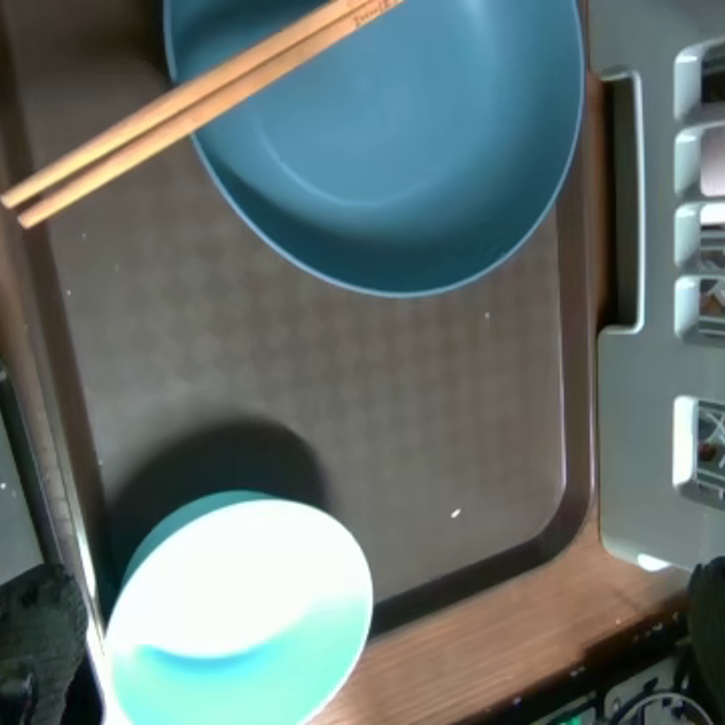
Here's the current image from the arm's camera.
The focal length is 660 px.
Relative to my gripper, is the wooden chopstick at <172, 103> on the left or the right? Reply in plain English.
From the hand's current position, the wooden chopstick at <172, 103> is to the left.

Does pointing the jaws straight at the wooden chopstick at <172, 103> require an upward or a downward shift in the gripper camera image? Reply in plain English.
In image space, the end effector points at the wooden chopstick at <172, 103> after moving up.

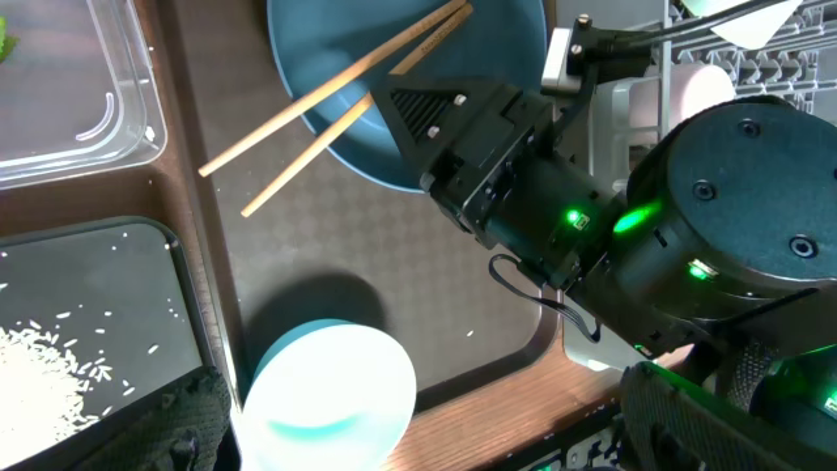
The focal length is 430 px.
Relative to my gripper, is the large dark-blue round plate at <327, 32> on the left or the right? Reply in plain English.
From the hand's current position, the large dark-blue round plate is to the left.

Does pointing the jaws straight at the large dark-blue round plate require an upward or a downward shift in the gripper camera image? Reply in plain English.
In image space, the end effector points at the large dark-blue round plate after moving up.

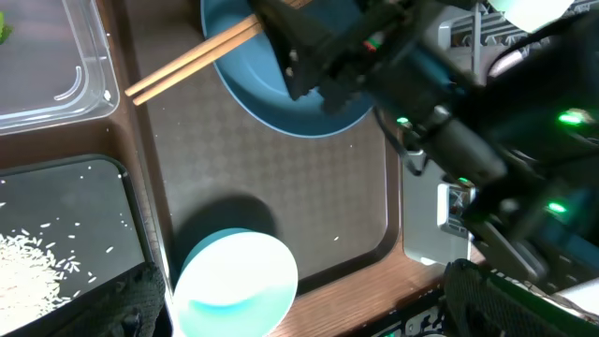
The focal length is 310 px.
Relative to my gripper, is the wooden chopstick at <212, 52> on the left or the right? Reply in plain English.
From the hand's current position, the wooden chopstick at <212, 52> is to the left.

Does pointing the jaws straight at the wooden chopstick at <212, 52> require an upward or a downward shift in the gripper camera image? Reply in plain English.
In image space, the end effector points at the wooden chopstick at <212, 52> after moving up.

